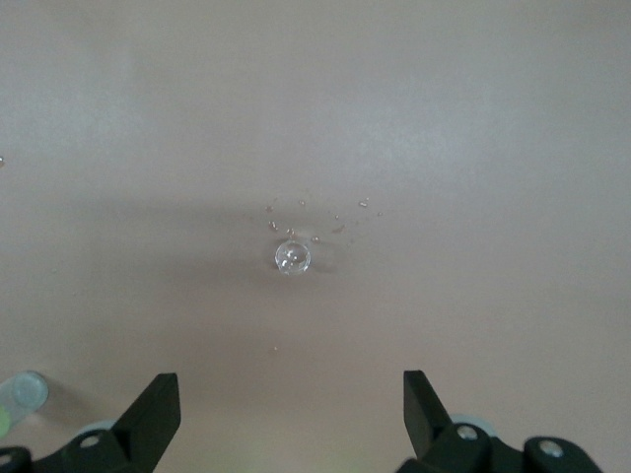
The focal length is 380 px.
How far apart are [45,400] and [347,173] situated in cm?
67.5

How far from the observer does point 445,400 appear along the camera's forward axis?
0.655 m

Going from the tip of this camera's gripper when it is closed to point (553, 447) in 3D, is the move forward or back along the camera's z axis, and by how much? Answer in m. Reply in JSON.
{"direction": "back", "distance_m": 0.069}

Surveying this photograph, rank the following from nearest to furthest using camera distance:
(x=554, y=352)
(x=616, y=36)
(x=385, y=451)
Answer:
1. (x=616, y=36)
2. (x=554, y=352)
3. (x=385, y=451)

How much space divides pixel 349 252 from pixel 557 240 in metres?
0.330

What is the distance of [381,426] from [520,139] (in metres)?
0.528

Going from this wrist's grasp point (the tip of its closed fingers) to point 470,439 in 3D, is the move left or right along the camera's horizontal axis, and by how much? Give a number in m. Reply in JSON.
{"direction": "right", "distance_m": 0.052}

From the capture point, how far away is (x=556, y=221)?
23.44 inches

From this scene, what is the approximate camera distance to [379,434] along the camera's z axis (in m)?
0.670

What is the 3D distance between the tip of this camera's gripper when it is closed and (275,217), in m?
0.458

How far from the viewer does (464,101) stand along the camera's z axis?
0.569 m

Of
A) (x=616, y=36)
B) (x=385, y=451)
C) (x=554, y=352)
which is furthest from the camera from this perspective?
(x=385, y=451)

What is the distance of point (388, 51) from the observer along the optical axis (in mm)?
560

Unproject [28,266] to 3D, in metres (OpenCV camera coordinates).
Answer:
(-0.494, 0.048, 0.644)

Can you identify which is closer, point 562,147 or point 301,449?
point 562,147

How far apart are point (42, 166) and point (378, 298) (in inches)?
23.06

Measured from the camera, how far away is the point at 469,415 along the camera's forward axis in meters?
0.659

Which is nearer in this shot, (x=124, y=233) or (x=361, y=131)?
(x=361, y=131)

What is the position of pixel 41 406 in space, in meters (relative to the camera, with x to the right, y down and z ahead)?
(-0.501, 0.307, 0.688)

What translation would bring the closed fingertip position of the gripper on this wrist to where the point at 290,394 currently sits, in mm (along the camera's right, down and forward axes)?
(-37, 214, 500)

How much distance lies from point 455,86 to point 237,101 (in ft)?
1.081

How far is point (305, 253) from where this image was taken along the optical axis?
2.025ft

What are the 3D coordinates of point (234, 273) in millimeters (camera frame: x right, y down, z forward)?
(-137, 58, 628)

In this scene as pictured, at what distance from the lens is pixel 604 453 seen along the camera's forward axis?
665mm

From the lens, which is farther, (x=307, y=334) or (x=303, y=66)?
(x=307, y=334)

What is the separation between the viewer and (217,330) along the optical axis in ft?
2.122

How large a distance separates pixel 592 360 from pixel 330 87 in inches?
24.41
